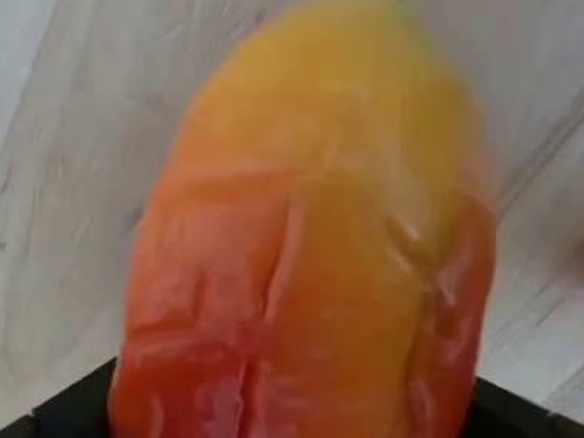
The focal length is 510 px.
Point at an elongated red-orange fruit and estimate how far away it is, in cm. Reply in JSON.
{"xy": [306, 289], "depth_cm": 6.8}
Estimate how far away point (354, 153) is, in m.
0.07
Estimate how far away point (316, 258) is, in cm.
6.7
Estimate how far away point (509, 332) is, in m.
0.12
